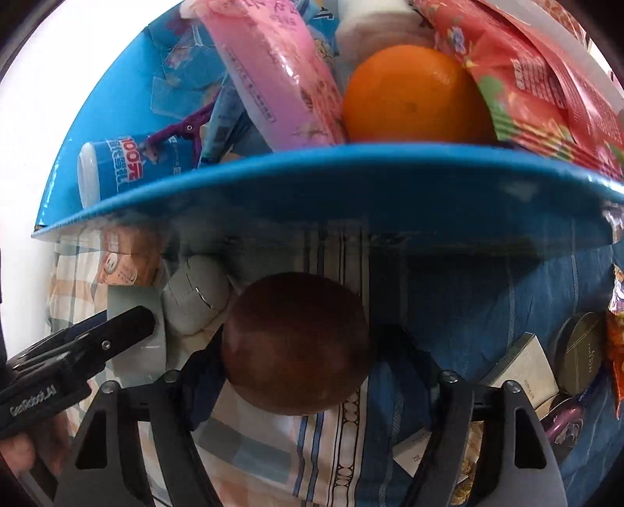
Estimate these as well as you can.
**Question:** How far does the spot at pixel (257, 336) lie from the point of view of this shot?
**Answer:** 83 mm

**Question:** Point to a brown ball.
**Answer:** (296, 343)

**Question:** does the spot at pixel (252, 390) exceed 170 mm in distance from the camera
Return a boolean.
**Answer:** false

